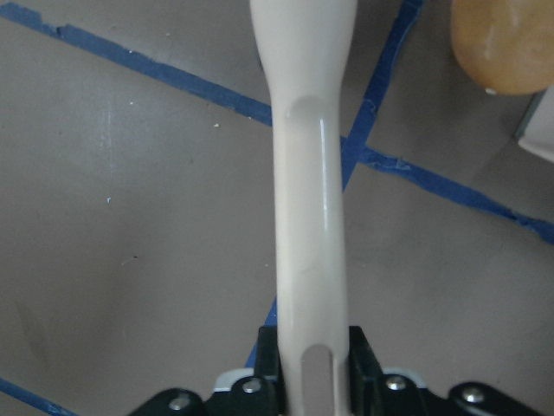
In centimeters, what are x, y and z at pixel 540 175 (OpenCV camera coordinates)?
(13.5, -1.8, 20.8)

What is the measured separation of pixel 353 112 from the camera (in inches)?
8.42

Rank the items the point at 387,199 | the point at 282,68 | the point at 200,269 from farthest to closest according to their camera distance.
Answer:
the point at 200,269 > the point at 387,199 > the point at 282,68

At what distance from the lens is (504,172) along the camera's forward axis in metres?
0.210

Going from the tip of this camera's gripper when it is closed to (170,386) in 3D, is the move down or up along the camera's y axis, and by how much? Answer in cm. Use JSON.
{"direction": "down", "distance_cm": 5.6}

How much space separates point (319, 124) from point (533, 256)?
0.155 meters

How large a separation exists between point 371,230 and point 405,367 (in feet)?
0.278

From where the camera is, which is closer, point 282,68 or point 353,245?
point 282,68

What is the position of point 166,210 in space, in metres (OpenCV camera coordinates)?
(-0.067, 0.000, 0.237)

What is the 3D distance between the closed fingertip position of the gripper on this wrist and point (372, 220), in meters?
0.090

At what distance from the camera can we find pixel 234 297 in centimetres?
24.2

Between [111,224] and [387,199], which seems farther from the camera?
[111,224]

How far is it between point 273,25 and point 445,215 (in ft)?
0.453

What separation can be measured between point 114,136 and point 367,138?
0.144 meters

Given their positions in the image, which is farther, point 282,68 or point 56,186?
point 56,186

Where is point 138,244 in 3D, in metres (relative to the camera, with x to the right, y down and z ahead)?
(-0.086, 0.021, 0.243)

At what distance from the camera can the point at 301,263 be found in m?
0.134

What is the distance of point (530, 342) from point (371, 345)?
87mm

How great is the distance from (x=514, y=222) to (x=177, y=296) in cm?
19.6

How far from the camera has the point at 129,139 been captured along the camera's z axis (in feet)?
0.762

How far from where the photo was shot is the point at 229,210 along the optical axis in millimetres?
232

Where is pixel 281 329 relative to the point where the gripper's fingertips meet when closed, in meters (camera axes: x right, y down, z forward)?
(-0.012, -0.017, -0.024)

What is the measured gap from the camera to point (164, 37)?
8.64 inches

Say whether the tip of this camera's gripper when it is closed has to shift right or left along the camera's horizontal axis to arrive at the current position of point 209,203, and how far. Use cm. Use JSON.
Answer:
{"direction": "left", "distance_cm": 5.3}

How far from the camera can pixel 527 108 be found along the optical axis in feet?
0.665

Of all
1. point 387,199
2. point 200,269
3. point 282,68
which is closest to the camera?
point 282,68

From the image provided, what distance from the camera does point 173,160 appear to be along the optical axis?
0.758ft
